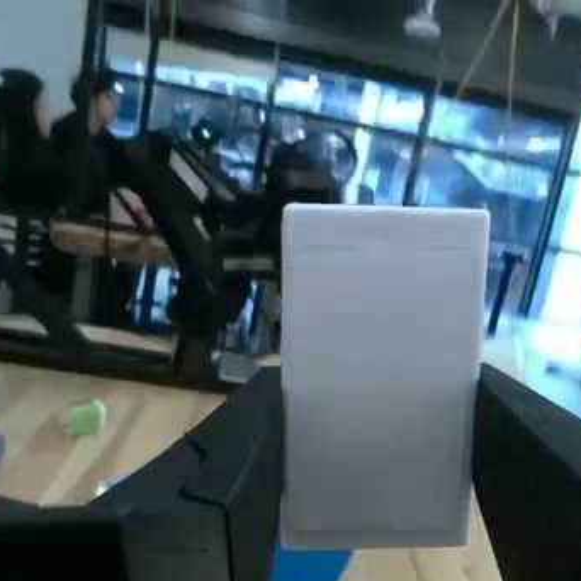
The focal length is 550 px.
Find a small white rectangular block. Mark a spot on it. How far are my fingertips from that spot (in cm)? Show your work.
Where the fingertips would meet: at (385, 393), depth: about 10.9 cm
Small white rectangular block: at (383, 374), depth: about 9.8 cm
Forward = object depth - fingertip depth = 9.8 - 10.9 = -1.1 cm
Right of the fingertips: about -0.1 cm
Down from the fingertips: about -0.5 cm
Straight-line distance = sqrt(forward^2 + right^2 + down^2) = sqrt((-1.1)^2 + (-0.1)^2 + (-0.5)^2) = 1.2 cm
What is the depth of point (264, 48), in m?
3.85
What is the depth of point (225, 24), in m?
3.75
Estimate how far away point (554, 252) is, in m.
4.38
